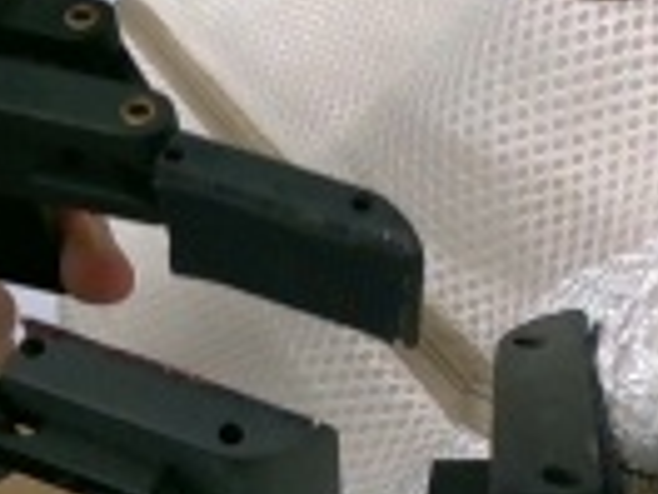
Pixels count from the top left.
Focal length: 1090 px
**Question:** i need the depth for pixel x=97, y=2
(in centimeters) Return JSON.
**Answer:** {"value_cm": 19.5}

**Question:** Tell me the distance from the camera to pixel x=261, y=97. (in centimeters) Return JSON.
**Answer:** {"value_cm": 33.3}

**Question:** If you measured straight from pixel x=97, y=2 to pixel x=276, y=67 with a ruler, what would you get, in centimeters? Return JSON.
**Answer:** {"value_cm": 14.1}

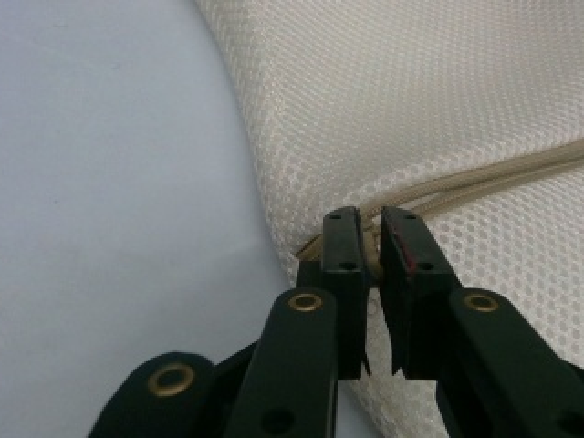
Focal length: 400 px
**Question:** i need the depth for pixel x=318, y=126
(in centimeters) Return JSON.
**Answer:** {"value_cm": 15.6}

**Question:** Tell me the distance from the camera to pixel x=88, y=48. (in centimeters) Return JSON.
**Answer:** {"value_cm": 17.1}

**Question:** If you measured straight from pixel x=166, y=53 to pixel x=88, y=48 with a ruler, what would you get, in centimeters? Return JSON.
**Answer:** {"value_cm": 3.1}

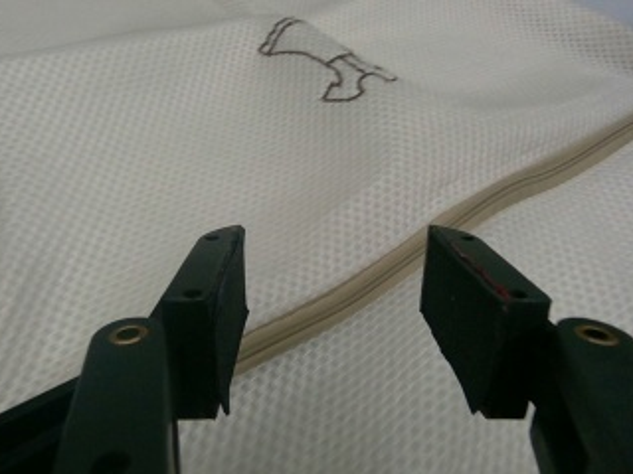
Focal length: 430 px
**Question:** i need the depth for pixel x=396, y=194
(in centimeters) Return JSON.
**Answer:** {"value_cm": 19.4}

**Question:** Tell me the distance from the camera to pixel x=438, y=168. (in centimeters) Return JSON.
**Answer:** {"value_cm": 20.7}

**Question:** If you measured straight from pixel x=297, y=34 to pixel x=366, y=172 with a ruler, what would you get, in centimeters? Return JSON.
**Answer:** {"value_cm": 11.2}

